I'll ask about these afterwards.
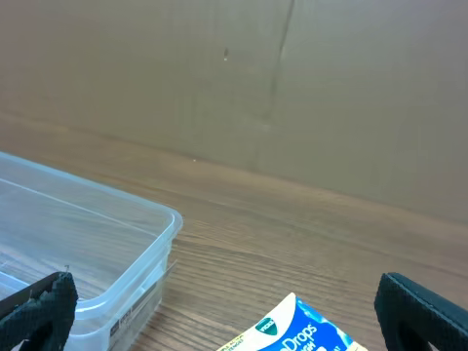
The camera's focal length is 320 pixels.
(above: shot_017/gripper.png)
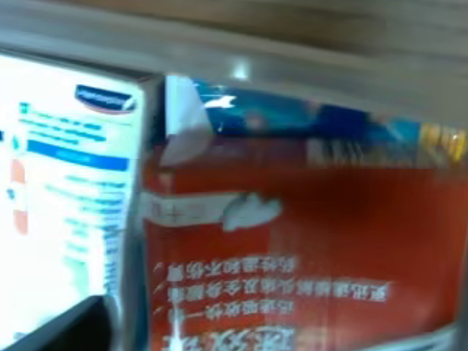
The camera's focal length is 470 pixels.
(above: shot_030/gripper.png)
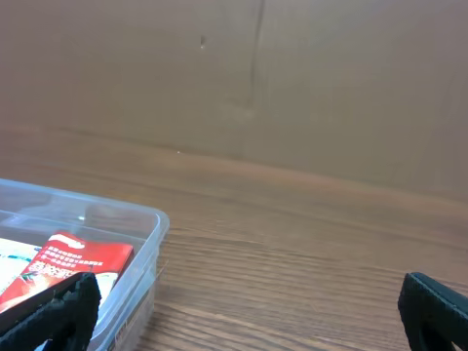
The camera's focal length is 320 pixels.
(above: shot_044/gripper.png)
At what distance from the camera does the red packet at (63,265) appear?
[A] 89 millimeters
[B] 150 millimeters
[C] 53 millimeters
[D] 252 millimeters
D
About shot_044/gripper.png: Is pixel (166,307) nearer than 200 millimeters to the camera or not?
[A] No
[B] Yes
A
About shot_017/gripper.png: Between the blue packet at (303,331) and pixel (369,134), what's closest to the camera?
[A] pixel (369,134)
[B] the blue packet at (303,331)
B
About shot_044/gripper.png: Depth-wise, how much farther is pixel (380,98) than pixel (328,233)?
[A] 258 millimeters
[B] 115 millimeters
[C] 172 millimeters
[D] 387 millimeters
B
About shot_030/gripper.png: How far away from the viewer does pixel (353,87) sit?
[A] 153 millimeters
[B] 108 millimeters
A
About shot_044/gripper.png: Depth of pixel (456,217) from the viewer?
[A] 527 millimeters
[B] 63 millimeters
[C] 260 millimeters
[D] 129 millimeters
A
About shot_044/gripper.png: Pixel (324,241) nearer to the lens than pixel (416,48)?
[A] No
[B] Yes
B
